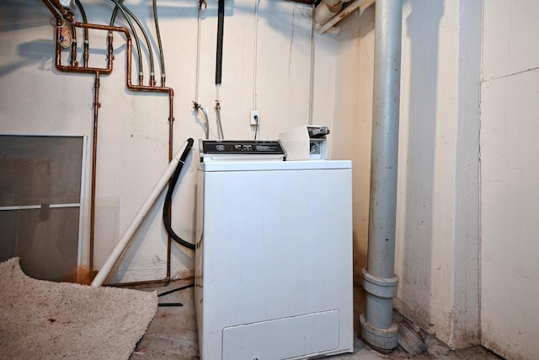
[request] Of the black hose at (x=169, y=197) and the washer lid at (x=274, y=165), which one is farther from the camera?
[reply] the black hose
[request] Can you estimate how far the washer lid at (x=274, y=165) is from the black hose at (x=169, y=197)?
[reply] Just about 92.0 centimeters.
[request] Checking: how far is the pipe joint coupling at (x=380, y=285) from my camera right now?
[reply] Maybe 131.6 centimeters.
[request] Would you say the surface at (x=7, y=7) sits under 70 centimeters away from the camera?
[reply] no
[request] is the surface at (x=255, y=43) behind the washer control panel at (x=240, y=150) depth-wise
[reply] yes
